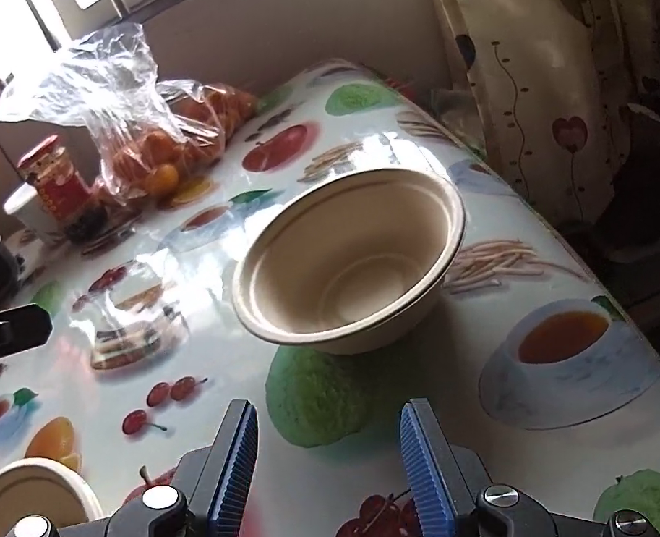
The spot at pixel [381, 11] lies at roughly 63.9 cm from the camera.
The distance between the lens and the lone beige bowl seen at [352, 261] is 28.4 cm.
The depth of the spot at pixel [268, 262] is 26.6 cm.
